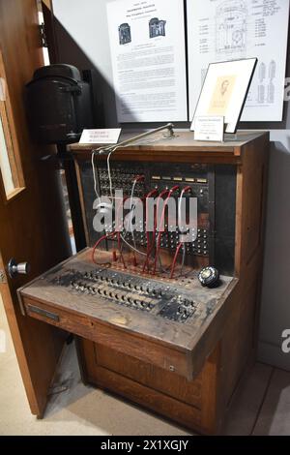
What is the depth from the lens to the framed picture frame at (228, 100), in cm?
125.0
